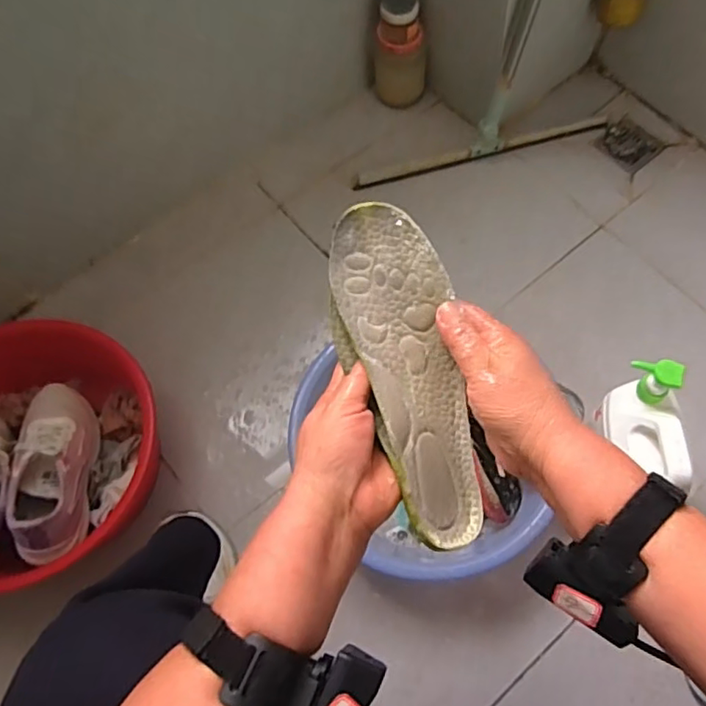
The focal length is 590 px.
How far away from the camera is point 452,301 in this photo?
0.39m

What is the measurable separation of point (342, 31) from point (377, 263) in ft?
2.52

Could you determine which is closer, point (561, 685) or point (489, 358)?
point (489, 358)

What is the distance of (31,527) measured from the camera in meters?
0.70

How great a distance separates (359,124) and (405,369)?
822 millimetres

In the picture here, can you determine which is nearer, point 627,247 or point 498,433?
point 498,433

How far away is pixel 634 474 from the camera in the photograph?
12.28 inches

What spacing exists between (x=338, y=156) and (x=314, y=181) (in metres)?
0.07

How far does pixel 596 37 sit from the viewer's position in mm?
1075

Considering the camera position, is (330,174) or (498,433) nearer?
(498,433)

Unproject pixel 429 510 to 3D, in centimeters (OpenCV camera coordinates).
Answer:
(5.0, 10.1, 37.0)

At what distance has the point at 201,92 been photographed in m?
0.93

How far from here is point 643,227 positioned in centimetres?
98.0

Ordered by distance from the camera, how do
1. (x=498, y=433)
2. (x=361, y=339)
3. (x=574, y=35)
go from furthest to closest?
(x=574, y=35) > (x=361, y=339) > (x=498, y=433)

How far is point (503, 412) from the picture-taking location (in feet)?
1.14

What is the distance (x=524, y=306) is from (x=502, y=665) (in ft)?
1.73

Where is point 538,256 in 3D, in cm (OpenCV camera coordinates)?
(31.6, -16.3, 97.9)

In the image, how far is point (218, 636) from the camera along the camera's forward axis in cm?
31.5

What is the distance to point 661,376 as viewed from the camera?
59.6 cm

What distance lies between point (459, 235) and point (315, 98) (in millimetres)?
351

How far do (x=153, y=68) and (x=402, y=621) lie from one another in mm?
830

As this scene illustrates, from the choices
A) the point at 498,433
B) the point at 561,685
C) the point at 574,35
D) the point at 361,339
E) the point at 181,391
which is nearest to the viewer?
the point at 498,433

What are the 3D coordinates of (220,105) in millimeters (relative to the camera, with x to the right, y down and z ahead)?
(-203, -388, 960)
